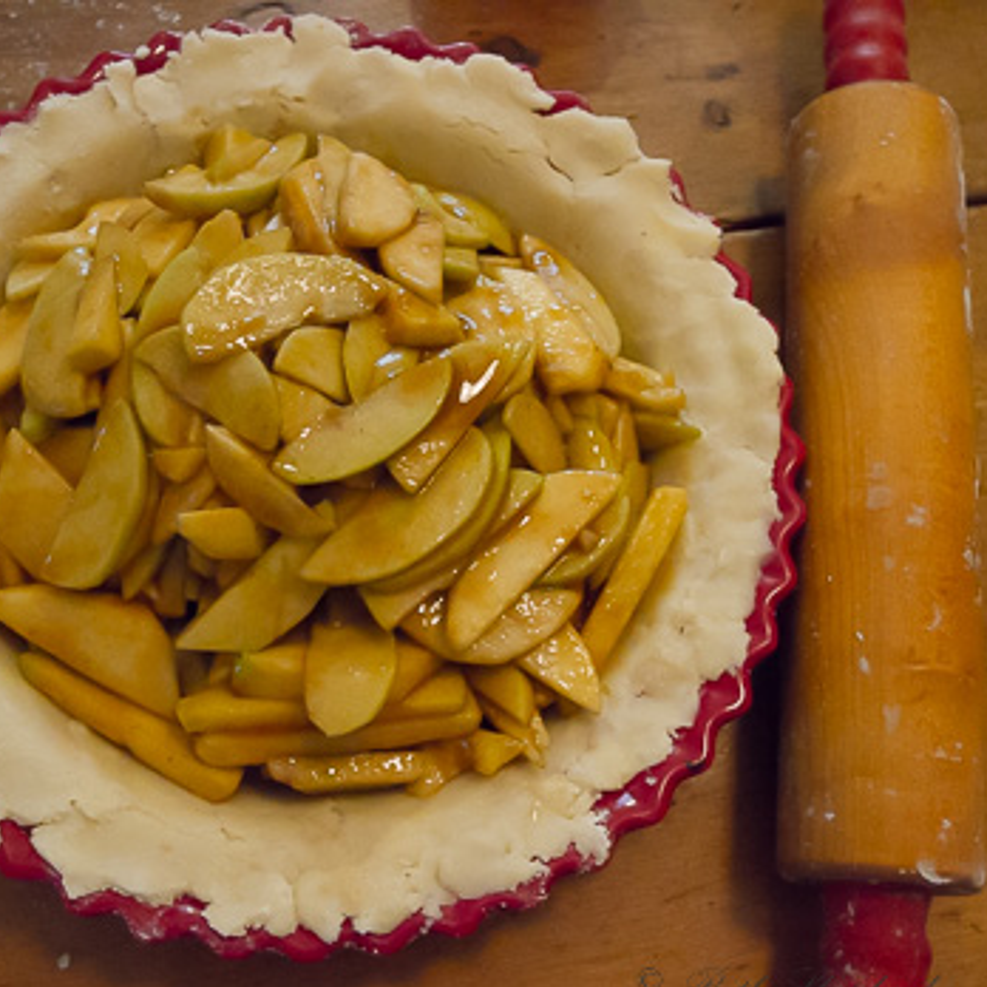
Can you tell how far the sliced apple filling @ (x=307, y=472) is from the camera (centimeters)?
~47.3 cm.
Can you tell how far the golden apple slice @ (x=129, y=727) is from the camera (centimeters)?
~49.8 cm.
Can you tell how far the red pie dish @ (x=259, y=826) is from the camera (centimeters)?
~50.0 cm.
Can you tell how far the surface at (x=160, y=855) is from the camera (centimeters)?
~48.0 cm.
Can you tell how far the surface at (x=307, y=248) is from the camera (centimeters)?
~50.0 cm.
Can you tell how far the surface at (x=670, y=313) is from the camera (centimeters)?
~53.4 cm.
Depth of the surface at (x=35, y=199) from the viewer (centimeters)?
~53.3 cm.
Calculate the distance from the surface at (x=307, y=248) to the golden apple slice @ (x=129, y=727). (Unit: centimeters)
~14.4 cm.
